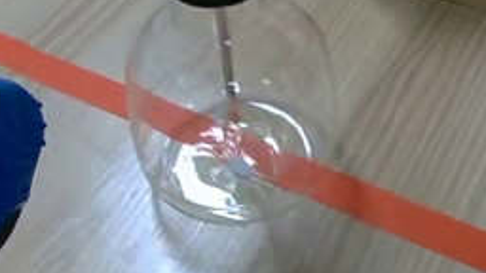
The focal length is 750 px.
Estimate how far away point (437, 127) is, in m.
0.377
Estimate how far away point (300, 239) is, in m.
0.337
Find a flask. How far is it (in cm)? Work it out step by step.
Pixel: (228, 71)
Opposite edges: (135, 39), (323, 39)
Size in pixels = 323 - 135 = 188 px
True size ~ 7.9 cm
Depth = focal length * true size / size in pixels = 750 * 7.9 / 188 = 31.5 cm
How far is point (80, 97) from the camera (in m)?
0.405
